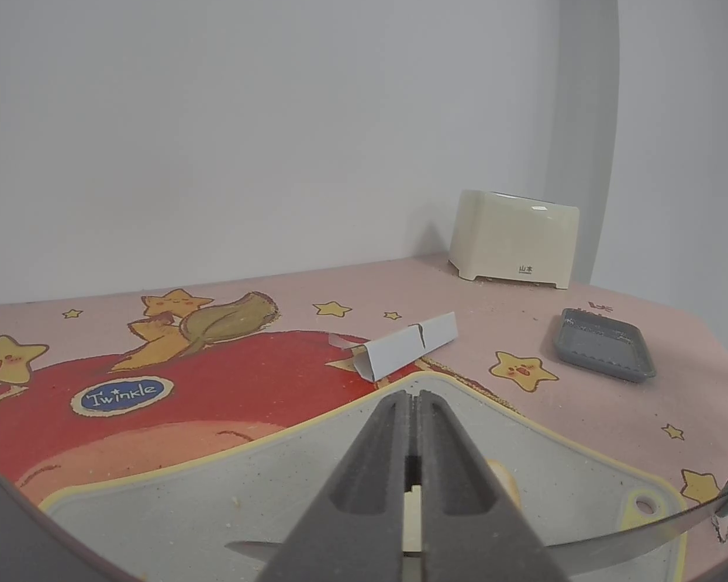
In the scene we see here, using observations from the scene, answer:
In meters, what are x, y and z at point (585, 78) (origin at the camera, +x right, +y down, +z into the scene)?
(0.932, -0.880, 0.878)

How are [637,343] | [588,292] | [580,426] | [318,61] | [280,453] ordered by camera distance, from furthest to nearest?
[588,292], [318,61], [637,343], [580,426], [280,453]

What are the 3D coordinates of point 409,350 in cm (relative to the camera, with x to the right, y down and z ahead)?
(3.5, 4.8, 24.1)

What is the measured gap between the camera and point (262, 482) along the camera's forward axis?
0.130 meters

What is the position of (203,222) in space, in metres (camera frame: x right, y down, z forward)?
(-0.187, -0.073, 0.327)

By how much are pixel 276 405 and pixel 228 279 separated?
23.3cm

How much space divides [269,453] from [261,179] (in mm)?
315

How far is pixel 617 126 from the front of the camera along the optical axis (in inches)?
32.48

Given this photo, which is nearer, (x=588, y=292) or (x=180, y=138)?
(x=180, y=138)

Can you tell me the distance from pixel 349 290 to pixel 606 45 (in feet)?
4.813

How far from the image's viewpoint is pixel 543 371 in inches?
9.49

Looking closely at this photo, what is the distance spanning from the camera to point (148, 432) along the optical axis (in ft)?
0.472

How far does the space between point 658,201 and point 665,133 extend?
272 millimetres

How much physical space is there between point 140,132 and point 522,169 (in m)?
1.033

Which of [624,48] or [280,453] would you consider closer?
[280,453]

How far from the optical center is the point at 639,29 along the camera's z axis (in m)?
0.613

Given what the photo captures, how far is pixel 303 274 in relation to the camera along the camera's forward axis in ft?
1.415

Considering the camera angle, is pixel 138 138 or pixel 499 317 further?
pixel 499 317

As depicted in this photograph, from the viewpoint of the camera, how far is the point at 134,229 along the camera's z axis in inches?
10.93

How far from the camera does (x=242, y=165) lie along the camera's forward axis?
335 millimetres

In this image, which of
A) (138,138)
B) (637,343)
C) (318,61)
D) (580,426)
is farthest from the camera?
(318,61)

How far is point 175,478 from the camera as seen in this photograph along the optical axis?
12.1cm

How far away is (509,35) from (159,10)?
89.8 cm
